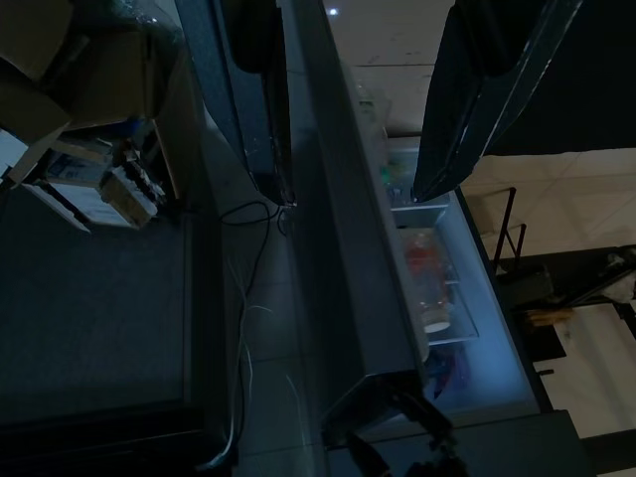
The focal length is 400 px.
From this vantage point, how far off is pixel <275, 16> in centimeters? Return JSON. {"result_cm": 6.8}
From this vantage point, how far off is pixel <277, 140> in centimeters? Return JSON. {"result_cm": 8.0}
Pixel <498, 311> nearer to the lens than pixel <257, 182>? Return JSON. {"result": false}
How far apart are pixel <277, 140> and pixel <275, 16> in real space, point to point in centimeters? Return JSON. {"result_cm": 2.2}
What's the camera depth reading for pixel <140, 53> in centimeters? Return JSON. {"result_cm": 82.4}
